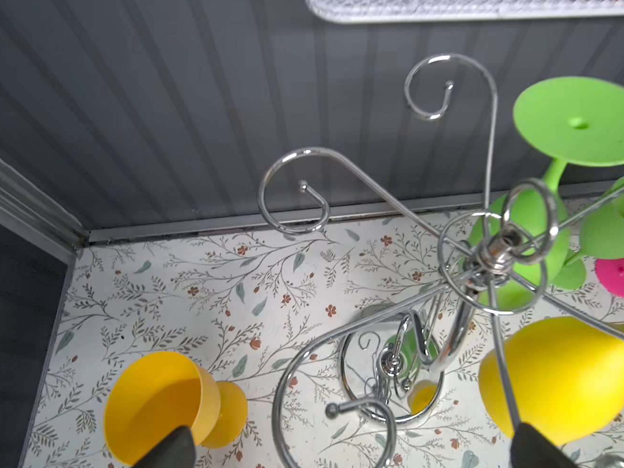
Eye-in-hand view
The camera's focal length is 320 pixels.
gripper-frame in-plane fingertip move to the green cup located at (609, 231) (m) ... right 0.321, down 0.058
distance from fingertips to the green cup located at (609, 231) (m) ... 0.444
